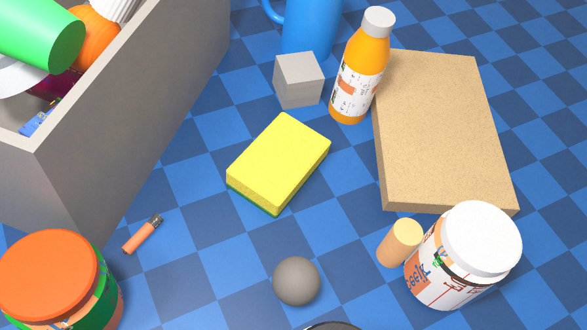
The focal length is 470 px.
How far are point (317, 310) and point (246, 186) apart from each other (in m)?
0.13

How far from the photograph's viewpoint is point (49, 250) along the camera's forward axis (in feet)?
1.04

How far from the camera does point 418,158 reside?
0.50 metres

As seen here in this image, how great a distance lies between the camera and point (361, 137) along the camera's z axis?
0.53m

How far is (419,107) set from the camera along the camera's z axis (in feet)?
1.77

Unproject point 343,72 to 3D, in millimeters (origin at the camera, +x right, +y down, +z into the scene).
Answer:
(52, -97, 486)

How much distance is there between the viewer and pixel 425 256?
1.300 ft

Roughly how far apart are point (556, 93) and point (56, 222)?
0.60 m

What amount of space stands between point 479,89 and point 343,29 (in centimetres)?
19.2

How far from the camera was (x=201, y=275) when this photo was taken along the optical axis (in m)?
0.42

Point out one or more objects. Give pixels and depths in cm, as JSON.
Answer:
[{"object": "bottle", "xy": [362, 67], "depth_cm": 46.4}, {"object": "ball", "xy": [296, 281], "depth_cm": 38.8}, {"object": "jar", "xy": [462, 255], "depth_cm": 35.5}, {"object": "sponge", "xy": [277, 164], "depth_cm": 46.2}]

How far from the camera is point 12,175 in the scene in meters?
0.32

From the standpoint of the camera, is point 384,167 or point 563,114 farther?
point 563,114

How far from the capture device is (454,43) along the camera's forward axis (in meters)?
0.64

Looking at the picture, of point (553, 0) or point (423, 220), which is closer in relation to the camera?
point (423, 220)

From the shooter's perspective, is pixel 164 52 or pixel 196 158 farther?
pixel 196 158

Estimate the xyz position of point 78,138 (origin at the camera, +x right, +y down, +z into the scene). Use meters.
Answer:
(-0.146, -0.018, 0.318)

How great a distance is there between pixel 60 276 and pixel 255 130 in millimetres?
262
